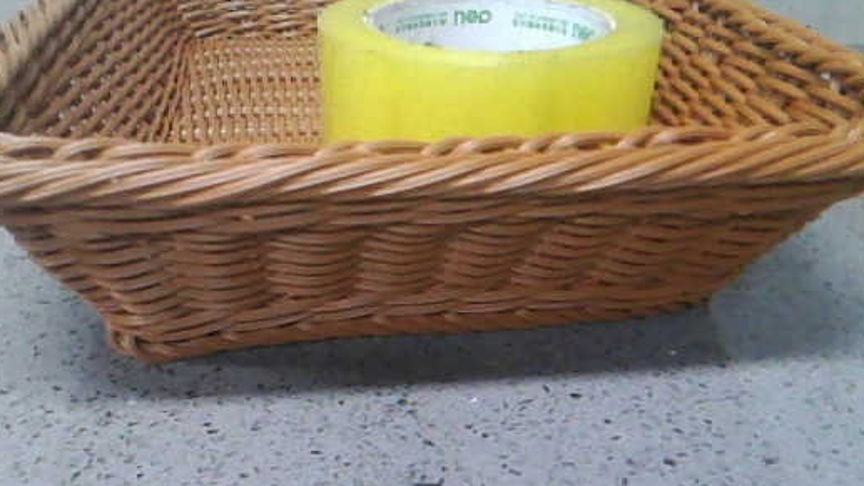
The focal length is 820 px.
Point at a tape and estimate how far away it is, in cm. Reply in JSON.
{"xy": [421, 62], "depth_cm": 23.4}
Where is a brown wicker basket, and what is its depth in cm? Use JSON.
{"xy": [132, 124], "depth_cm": 30.4}
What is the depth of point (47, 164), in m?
0.16
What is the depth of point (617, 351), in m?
0.23
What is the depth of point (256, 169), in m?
0.17
